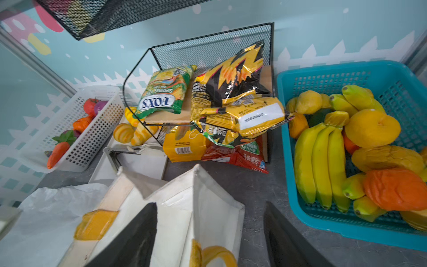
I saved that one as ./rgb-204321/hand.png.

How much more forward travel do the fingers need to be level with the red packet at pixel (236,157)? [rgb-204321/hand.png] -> The axial distance from the jaws to the red packet at pixel (236,157) is 24.5 cm.
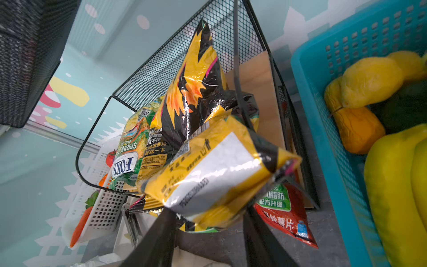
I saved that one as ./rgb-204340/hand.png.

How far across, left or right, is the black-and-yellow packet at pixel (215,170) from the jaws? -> Laterally, the black-and-yellow packet at pixel (215,170) lies away from the gripper tips by 0.4 cm to the right.
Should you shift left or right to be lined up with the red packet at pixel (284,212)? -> With respect to the fingers, the red packet at pixel (284,212) is located on the right.
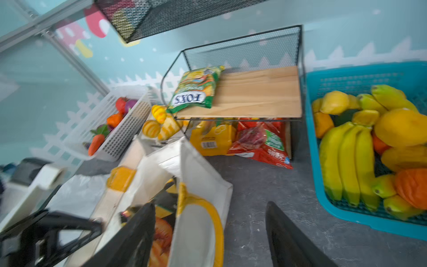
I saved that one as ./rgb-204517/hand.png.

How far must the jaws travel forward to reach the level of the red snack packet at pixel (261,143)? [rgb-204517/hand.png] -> The remaining forward travel before the fingers are even with the red snack packet at pixel (261,143) is 25.7 cm.
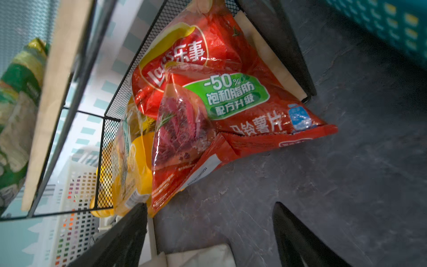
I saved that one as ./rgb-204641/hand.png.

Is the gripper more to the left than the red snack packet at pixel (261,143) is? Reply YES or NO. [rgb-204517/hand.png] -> YES.
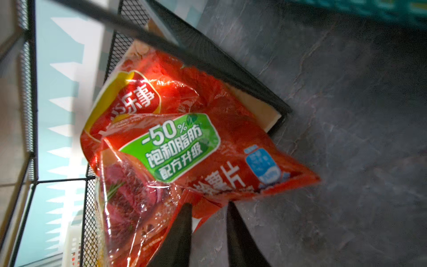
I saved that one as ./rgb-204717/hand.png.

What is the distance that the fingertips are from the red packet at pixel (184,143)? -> The Euclidean distance from the gripper fingertips to the red packet at pixel (184,143) is 4.5 cm.
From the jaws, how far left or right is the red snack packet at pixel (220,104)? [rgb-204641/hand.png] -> Measured left/right from the fingertips, the red snack packet at pixel (220,104) sits 0.9 cm to the right.
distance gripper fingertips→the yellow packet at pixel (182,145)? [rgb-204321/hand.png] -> The distance separating the yellow packet at pixel (182,145) from the fingertips is 31.0 cm.
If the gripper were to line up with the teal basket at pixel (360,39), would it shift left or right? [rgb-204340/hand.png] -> The teal basket at pixel (360,39) lies to the gripper's right.
